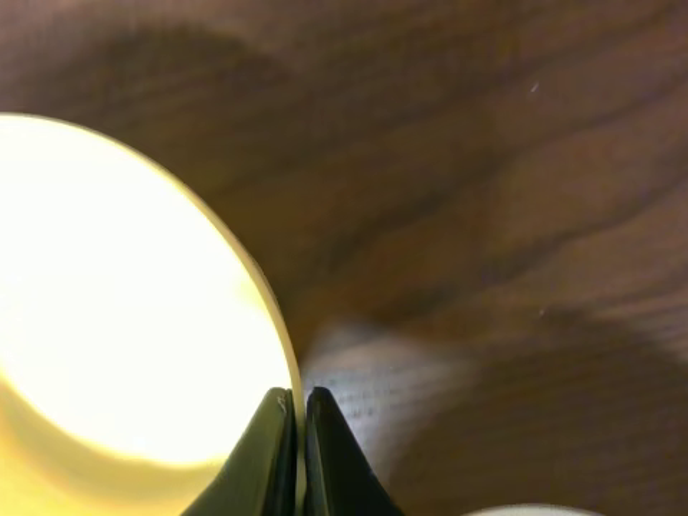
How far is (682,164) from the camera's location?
0.398 ft

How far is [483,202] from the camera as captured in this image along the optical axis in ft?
0.405

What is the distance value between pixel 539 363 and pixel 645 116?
6.6cm

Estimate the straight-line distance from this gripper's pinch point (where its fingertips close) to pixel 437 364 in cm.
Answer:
5.0

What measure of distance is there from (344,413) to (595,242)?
7.9 centimetres

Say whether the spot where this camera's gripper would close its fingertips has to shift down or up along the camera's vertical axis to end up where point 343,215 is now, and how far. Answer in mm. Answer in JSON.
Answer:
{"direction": "up", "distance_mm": 46}

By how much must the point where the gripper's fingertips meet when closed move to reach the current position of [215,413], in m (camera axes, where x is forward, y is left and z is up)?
(0.030, 0.025, -0.008)

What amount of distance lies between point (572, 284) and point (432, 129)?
2.10 inches

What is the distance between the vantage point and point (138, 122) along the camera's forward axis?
12.3 cm

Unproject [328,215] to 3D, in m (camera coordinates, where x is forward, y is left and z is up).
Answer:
(0.125, 0.004, 0.011)

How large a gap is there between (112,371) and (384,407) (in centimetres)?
7.7

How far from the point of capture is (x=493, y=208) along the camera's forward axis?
0.124 m

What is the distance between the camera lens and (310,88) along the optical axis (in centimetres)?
12.1

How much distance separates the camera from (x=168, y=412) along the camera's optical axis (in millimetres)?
126

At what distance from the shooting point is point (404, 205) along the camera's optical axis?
0.124 m

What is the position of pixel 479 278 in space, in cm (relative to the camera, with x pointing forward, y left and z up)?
(12.6, -3.5, -0.5)

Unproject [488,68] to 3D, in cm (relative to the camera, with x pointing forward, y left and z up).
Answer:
(12.0, -3.5, 4.7)

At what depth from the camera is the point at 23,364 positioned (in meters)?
0.125

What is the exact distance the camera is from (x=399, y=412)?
0.130 metres

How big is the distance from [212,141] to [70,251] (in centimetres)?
4.8

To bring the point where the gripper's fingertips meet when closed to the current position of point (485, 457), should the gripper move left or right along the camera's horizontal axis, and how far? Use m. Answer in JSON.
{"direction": "right", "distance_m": 0.049}

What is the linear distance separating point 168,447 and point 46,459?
0.120ft
